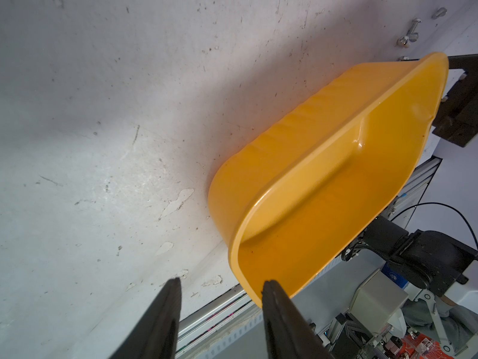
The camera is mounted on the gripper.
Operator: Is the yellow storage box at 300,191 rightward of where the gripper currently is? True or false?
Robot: true
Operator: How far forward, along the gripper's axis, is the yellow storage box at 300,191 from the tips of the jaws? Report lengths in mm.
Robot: 159 millimetres
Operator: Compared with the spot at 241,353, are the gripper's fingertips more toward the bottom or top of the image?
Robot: top
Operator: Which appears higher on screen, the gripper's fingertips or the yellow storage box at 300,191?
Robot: the yellow storage box at 300,191
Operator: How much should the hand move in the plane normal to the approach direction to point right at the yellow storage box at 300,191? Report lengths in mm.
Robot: 96 millimetres to the right; 43 millimetres down
